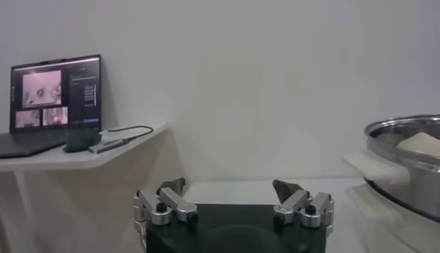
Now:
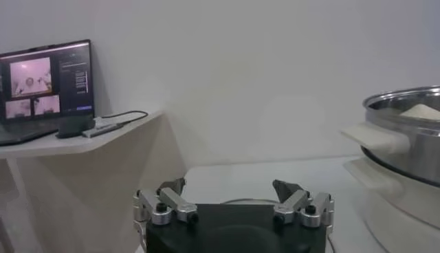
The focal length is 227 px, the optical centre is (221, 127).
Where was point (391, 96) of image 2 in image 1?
[392, 123]
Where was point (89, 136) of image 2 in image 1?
[95, 152]
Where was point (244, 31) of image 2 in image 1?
[249, 51]
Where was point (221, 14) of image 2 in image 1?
[227, 35]
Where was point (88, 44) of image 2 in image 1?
[98, 59]
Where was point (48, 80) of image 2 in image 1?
[58, 92]
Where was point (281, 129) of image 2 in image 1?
[284, 148]
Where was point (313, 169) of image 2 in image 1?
[315, 189]
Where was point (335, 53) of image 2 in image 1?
[339, 76]
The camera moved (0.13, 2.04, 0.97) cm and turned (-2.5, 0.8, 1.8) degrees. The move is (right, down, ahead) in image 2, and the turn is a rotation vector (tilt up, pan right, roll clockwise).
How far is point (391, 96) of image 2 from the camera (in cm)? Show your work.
Match in image 1: (392, 123)
Lens distortion: small
Corrected for the turn = (392, 123) rotated by (2.5, -0.8, -1.8) degrees = (387, 108)
Shift in y = 108 − 96 = 12 px
Pixels from centre = 108 − 127 = -19 px
Depth = (focal length × move down − pixels from centre × move ahead) / shift = (227 × 2.04 − (-19) × 0.97) / 12 = (463.08 − (-18.43)) / 12 = 481.51 / 12 = 40.1 cm
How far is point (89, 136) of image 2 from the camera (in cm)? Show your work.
Match in image 1: (95, 152)
Lens distortion: small
Corrected for the turn = (95, 152) rotated by (2.5, -0.8, -1.8) degrees = (92, 146)
Shift in y = 146 − 136 = 10 px
Pixels from centre = 146 − 127 = 19 px
Depth = (focal length × move down − pixels from centre × move ahead) / shift = (227 × 2.04 − 19 × 0.97) / 10 = (463.08 − 18.43) / 10 = 444.65 / 10 = 44.5 cm
